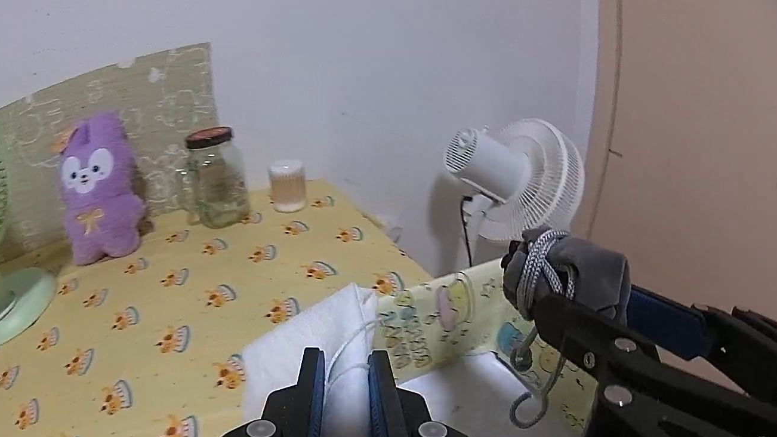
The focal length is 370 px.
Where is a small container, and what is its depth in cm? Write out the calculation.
Pixel: (288, 184)
Edge pixels: (285, 160), (291, 211)
Size in pixels = sqrt((291 - 285)**2 + (211 - 160)**2) = 51 px
Physical size ~ 8.1 cm
Distance from the camera = focal length * physical size / size in pixels = 370 * 8.1 / 51 = 58.8 cm
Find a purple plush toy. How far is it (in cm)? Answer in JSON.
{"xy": [98, 199], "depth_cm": 43.9}
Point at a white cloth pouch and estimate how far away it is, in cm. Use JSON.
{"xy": [286, 353], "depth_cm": 14.3}
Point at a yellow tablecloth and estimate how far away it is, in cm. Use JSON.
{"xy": [146, 301], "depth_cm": 39.3}
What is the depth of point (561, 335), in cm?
10.8
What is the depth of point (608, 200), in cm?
90.4
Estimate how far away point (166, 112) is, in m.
0.515
